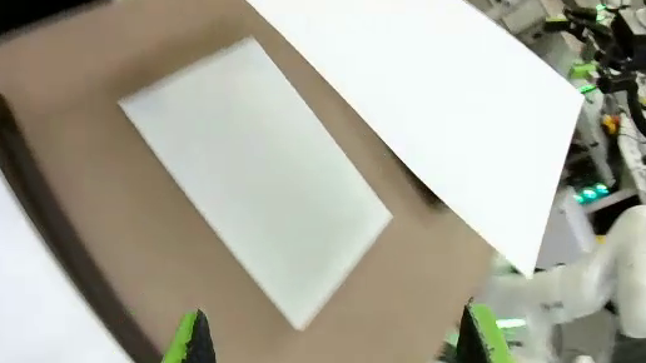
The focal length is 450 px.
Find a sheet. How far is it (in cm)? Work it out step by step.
Location: (252, 155)
Edges: (184, 70), (346, 277)
Span in the image = sqrt((346 - 184)^2 + (277 - 70)^2) = 263 px
Real span: about 29.8 cm
Depth = focal length * real span / span in the image = 450 * 29.8 / 263 = 51.0 cm
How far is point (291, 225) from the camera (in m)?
0.491
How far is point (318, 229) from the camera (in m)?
0.511
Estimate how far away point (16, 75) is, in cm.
35.5
